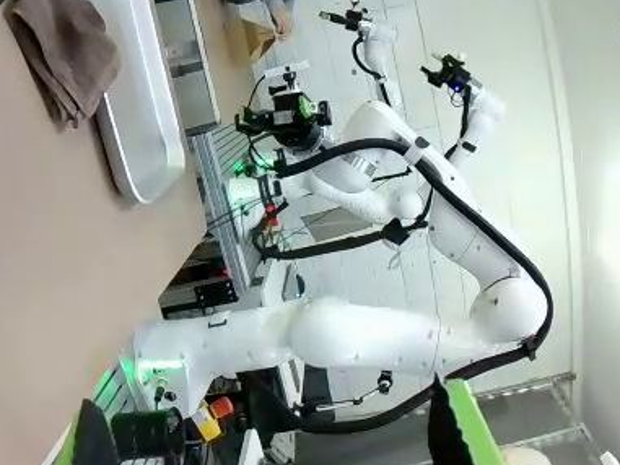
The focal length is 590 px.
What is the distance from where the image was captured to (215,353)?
998mm

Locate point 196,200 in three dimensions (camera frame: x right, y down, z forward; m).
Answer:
(-0.216, -0.062, 1.104)

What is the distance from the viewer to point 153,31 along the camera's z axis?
0.952m

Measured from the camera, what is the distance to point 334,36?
3.852m

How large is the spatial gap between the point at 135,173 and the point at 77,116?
0.203 metres

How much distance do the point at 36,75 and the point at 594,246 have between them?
12.566 feet

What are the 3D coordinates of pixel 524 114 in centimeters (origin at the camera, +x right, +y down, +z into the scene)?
(151.8, -83.6, 391.7)

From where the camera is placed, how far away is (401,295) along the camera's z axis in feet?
13.446

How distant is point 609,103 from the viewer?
3.018 meters

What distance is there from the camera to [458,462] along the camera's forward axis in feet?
0.377

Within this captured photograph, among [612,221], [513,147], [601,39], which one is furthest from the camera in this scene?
[513,147]

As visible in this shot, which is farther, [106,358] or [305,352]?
[305,352]

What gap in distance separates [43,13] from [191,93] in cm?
294.5

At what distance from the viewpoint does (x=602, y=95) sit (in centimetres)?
309.6

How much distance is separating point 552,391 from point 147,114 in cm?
438.3

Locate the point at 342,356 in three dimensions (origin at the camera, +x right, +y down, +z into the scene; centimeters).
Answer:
(5.5, 20.6, 95.9)

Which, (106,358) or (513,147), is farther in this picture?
(513,147)

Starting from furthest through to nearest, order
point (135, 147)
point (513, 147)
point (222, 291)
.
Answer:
1. point (513, 147)
2. point (222, 291)
3. point (135, 147)

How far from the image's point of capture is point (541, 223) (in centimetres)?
412.0

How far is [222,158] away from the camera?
2.251 metres

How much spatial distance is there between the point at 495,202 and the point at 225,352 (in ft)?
11.443

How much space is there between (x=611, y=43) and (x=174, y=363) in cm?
291.0

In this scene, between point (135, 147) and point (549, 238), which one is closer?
point (135, 147)
